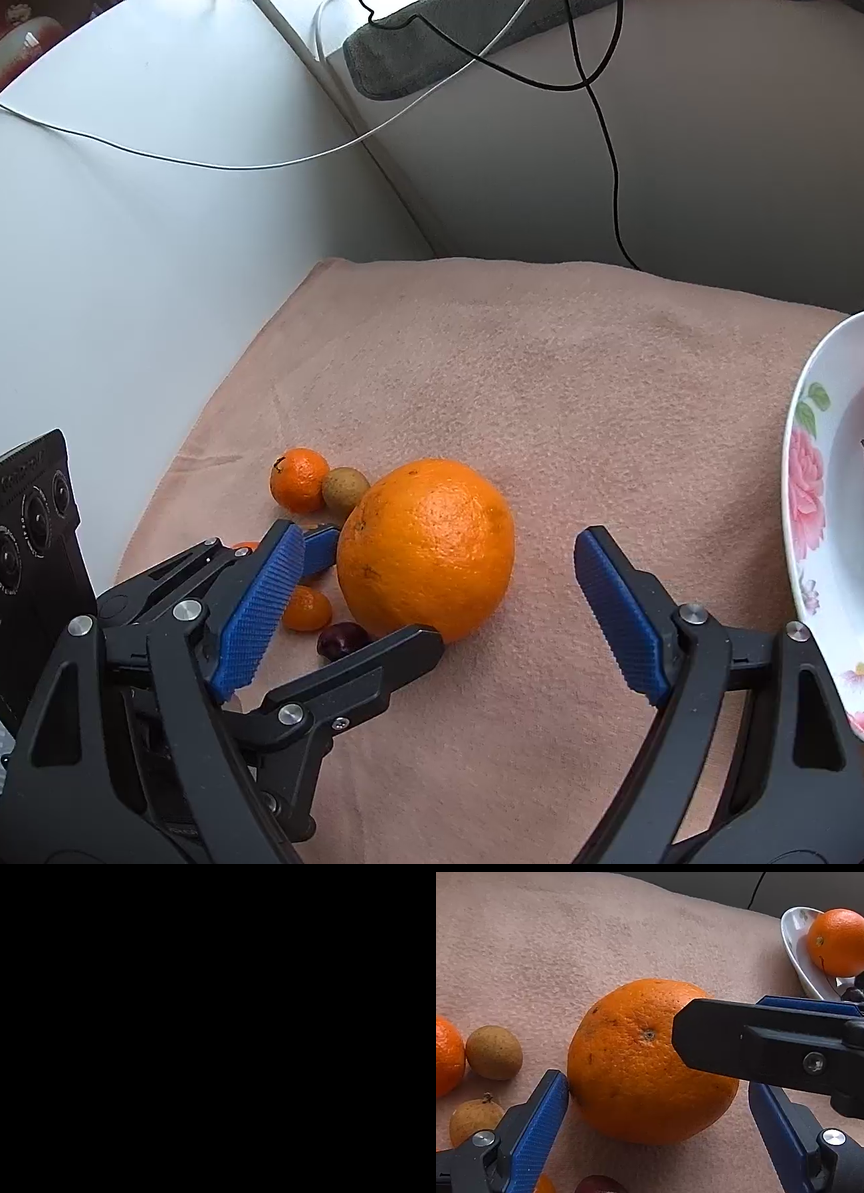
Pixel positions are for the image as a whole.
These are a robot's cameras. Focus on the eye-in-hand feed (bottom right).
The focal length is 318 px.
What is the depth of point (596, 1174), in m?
0.119
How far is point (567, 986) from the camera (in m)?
0.176
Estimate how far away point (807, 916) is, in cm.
28.8
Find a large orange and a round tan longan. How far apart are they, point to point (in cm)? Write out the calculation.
Large orange: pixel (652, 1062), depth ~ 10.6 cm
Round tan longan: pixel (493, 1052), depth ~ 12.1 cm
Difference across the image ~ 6.9 cm
Depth difference = 12.1 - 10.6 = 1.5 cm
Distance = sqrt(difference across the image**2 + depth difference**2) = sqrt(6.9**2 + 1.5**2) = 7.1 cm
